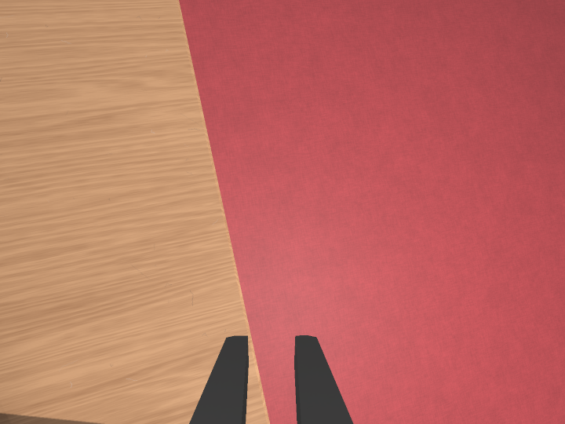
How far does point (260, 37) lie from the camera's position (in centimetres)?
107.6

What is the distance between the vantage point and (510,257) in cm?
120.1

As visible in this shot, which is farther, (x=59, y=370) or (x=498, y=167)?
(x=498, y=167)

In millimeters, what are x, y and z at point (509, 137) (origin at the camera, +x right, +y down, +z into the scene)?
(646, -213, 1258)

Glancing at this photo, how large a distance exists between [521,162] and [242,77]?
2.697 feet

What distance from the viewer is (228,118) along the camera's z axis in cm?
102.3

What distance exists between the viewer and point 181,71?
10.07 inches

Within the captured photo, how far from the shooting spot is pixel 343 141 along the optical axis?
1101 millimetres

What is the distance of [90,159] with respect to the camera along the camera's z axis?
23.5 centimetres

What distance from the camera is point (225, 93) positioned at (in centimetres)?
102.9

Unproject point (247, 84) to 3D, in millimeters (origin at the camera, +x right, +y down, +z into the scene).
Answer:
(-83, -302, 1049)

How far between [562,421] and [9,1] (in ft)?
4.777

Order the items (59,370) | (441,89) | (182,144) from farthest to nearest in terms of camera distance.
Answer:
(441,89), (182,144), (59,370)

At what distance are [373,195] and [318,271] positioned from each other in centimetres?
24.0

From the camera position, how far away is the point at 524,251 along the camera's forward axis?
3.993 feet

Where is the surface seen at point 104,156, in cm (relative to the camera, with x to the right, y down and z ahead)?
(-9.5, -3.0, 23.7)

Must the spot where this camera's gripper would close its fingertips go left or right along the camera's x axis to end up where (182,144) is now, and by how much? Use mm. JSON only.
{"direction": "left", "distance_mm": 54}

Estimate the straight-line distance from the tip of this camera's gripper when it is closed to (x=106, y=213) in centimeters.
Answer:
14.7

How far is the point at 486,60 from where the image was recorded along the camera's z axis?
1.272m

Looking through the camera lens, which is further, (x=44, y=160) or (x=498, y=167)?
(x=498, y=167)

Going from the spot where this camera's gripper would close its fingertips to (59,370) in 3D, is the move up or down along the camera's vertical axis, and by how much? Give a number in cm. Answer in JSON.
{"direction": "down", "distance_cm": 4.0}

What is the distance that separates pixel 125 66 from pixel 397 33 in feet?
3.619

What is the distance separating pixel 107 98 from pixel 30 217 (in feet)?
0.242

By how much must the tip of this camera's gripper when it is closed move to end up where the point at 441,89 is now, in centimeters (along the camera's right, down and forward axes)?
(43.8, -37.4, 108.9)

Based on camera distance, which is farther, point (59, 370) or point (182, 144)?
point (182, 144)

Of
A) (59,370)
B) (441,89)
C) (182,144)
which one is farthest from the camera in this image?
(441,89)

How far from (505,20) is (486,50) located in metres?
0.133
